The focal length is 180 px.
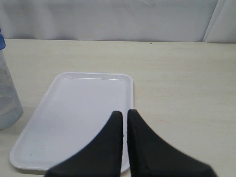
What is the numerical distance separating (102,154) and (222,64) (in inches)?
22.92

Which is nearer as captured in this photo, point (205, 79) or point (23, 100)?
point (23, 100)

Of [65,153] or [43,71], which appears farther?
[43,71]

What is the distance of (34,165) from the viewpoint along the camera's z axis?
0.919 ft

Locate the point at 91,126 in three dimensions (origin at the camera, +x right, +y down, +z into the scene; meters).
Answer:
(-0.051, 0.085, 0.352)

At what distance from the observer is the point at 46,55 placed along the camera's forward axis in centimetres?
58.1

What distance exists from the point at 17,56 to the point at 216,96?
0.574 metres

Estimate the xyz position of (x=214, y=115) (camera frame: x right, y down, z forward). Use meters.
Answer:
(0.201, 0.069, 0.382)

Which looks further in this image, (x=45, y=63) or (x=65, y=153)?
(x=45, y=63)

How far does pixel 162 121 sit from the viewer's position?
365mm

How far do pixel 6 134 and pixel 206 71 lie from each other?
50.4cm

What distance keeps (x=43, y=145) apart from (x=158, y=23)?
1.701ft

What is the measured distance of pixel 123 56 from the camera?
22.92 inches

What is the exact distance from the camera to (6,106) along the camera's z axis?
1.091ft

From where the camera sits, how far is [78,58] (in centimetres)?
56.9

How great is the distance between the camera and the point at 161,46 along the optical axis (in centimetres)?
64.6

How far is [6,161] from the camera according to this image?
0.963 feet

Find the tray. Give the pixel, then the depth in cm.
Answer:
(73, 110), 38.5 cm
